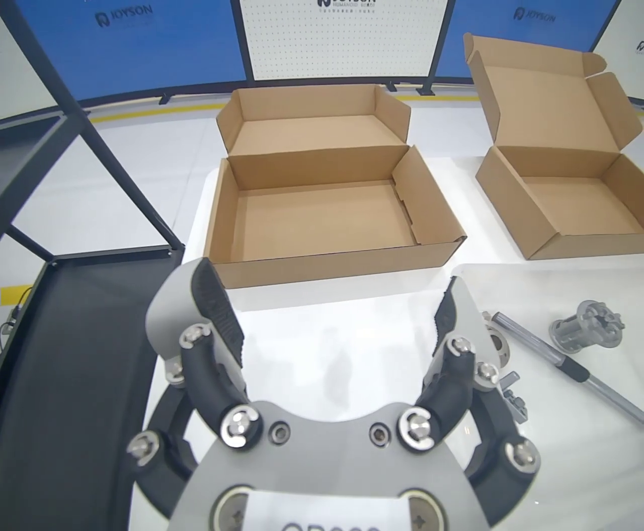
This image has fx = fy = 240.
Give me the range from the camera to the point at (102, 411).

Looks like 340 millimetres.

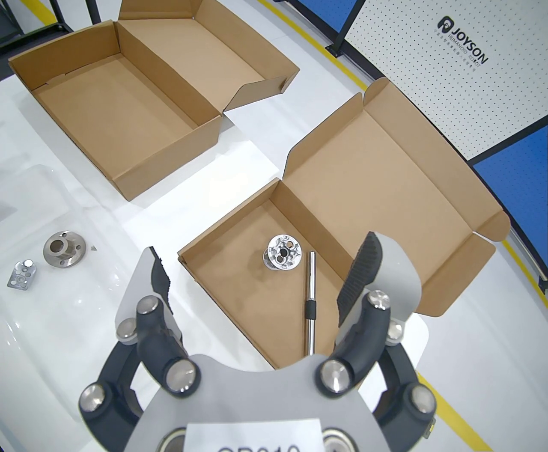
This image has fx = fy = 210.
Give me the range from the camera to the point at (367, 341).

Looks like 65 millimetres.

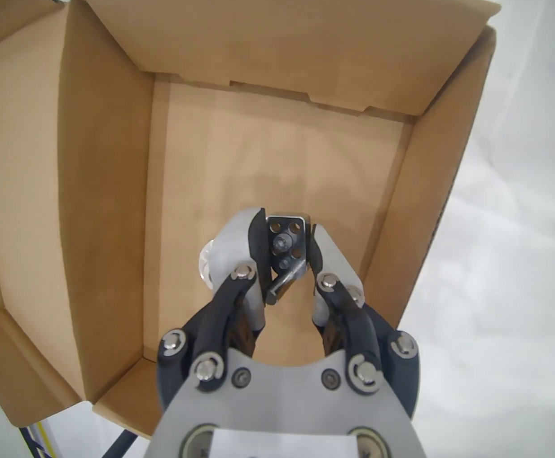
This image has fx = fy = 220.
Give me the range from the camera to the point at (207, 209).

Looks like 174 millimetres.

